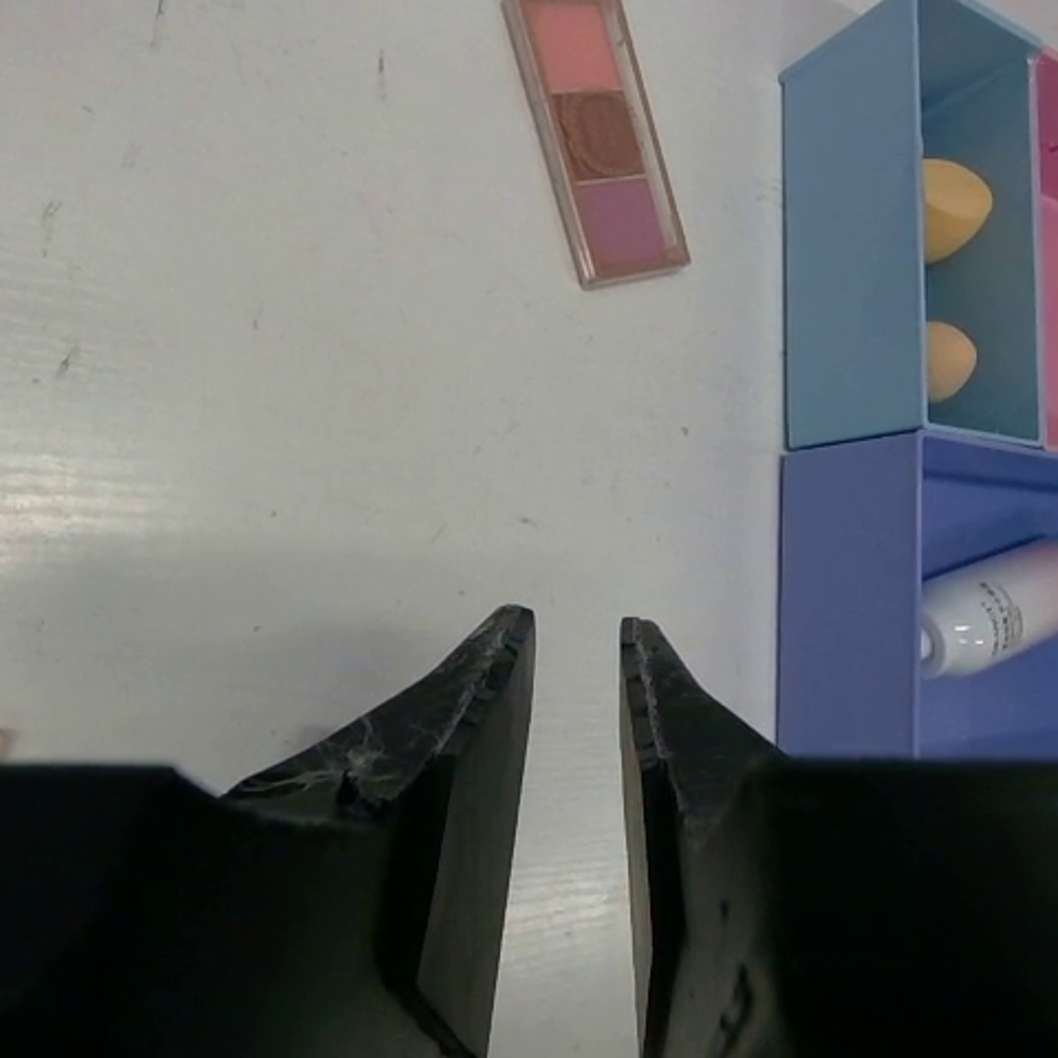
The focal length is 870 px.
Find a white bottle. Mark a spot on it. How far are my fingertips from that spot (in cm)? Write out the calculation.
Where the fingertips would meet: pixel (571, 633), depth ≈ 14.9 cm
White bottle: pixel (995, 607), depth ≈ 36.3 cm
Ahead = object depth - fingertip depth = 36.3 - 14.9 = 21.4 cm
Right of the fingertips ≈ 17.0 cm
Down from the fingertips ≈ 1.3 cm
Distance = sqrt(ahead^2 + right^2 + down^2) = sqrt(21.4^2 + 17.0^2 + 1.3^2) = 27.4 cm
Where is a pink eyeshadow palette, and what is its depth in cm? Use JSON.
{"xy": [574, 49], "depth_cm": 30.9}
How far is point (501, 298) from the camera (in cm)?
29.7
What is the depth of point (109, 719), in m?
0.230
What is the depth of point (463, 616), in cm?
28.6
